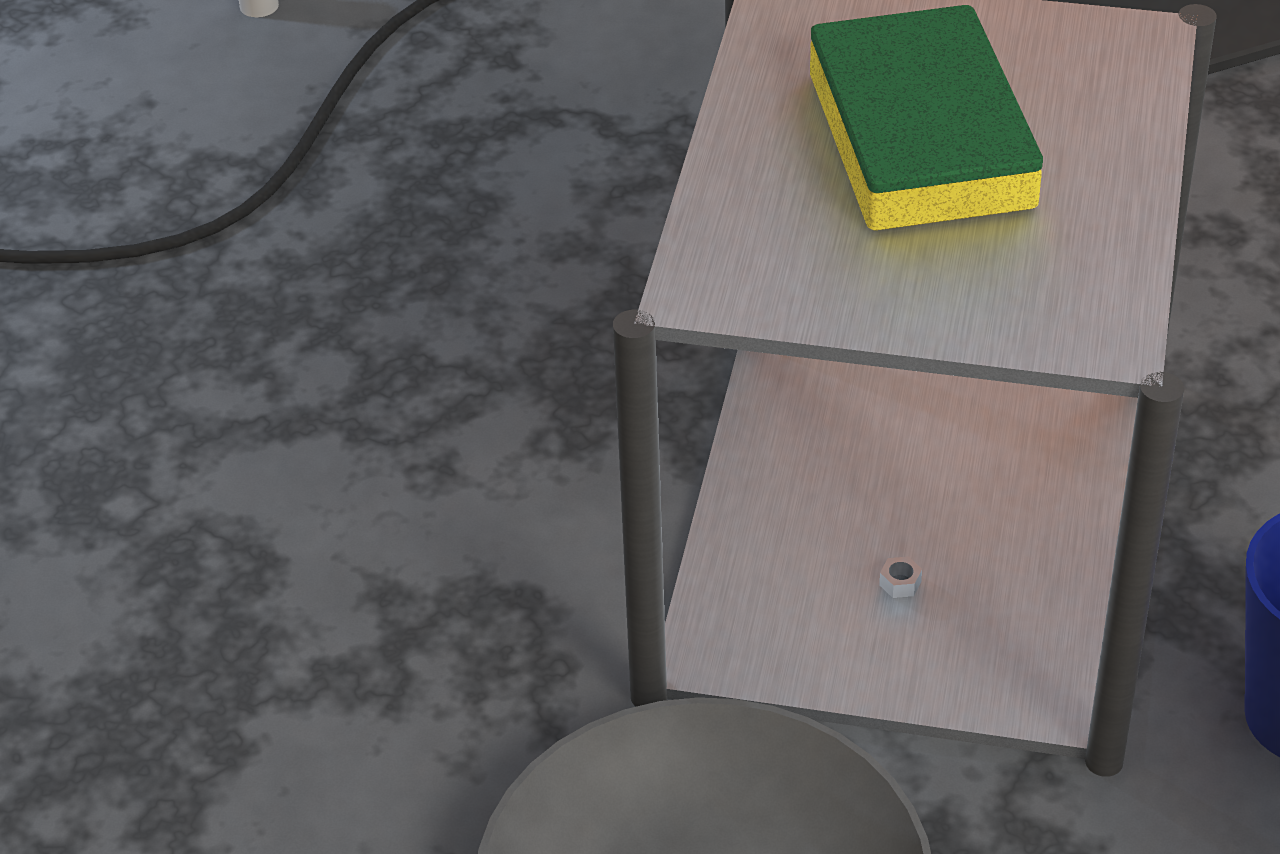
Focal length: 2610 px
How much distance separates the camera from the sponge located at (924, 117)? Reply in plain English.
Looking through the camera, the sponge located at (924, 117) is about 99.9 cm away.
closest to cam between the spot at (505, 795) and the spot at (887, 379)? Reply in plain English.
Of the spot at (505, 795) and the spot at (887, 379), the shallower in depth is the spot at (505, 795).
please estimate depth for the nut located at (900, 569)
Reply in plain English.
Measured from the camera, the nut located at (900, 569) is 114.0 cm away.
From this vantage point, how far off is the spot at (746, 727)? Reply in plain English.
The depth of the spot at (746, 727) is 106.0 cm.
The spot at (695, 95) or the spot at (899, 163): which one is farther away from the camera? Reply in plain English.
Checking the spot at (695, 95) against the spot at (899, 163), the farther from the camera turns out to be the spot at (695, 95).
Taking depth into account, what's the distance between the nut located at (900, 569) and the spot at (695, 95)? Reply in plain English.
Taking depth into account, the nut located at (900, 569) and the spot at (695, 95) are 36.6 cm apart.
